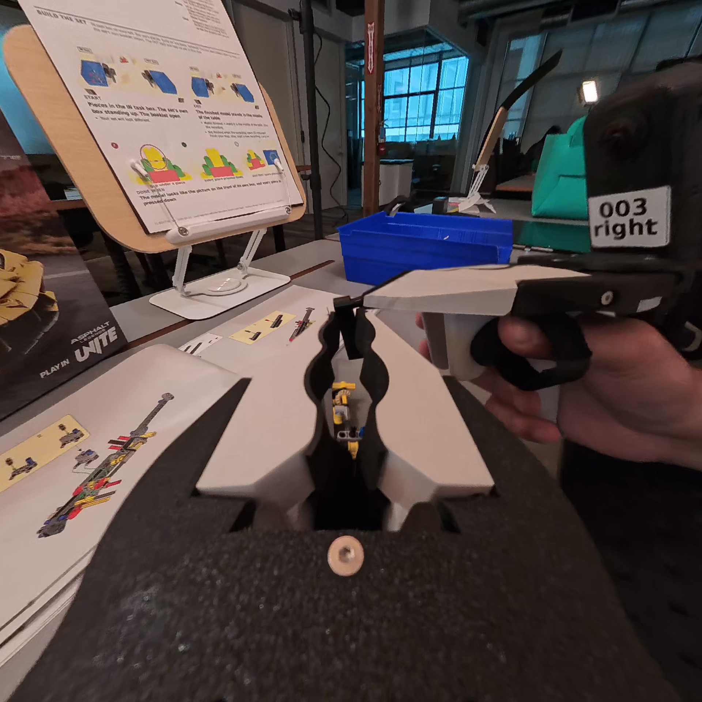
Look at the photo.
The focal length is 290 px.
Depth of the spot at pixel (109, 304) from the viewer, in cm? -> roughly 192.8 cm
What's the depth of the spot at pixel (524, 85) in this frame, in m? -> roughly 1.245 m
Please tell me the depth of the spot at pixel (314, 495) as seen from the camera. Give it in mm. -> roughly 218 mm
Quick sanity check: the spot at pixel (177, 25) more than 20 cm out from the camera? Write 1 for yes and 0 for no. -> 1
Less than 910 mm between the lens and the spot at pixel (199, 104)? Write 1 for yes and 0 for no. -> 1
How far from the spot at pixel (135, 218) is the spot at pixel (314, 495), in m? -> roughly 0.392 m
